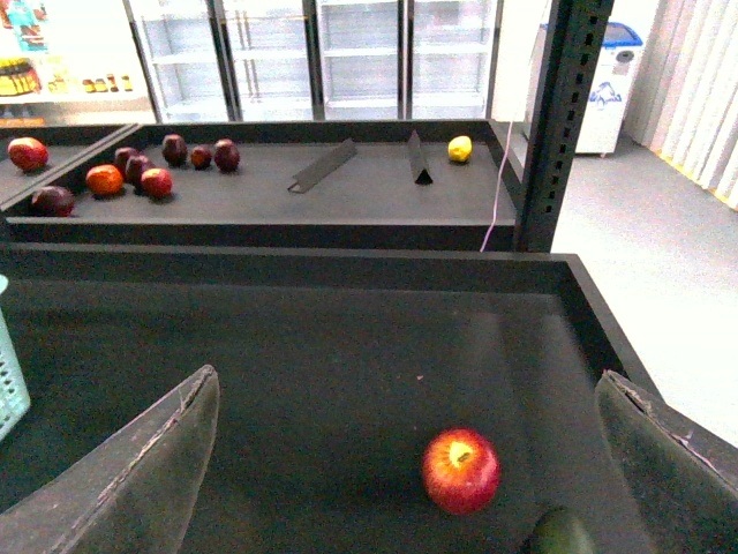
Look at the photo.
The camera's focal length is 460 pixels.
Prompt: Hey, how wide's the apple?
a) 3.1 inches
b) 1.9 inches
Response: a

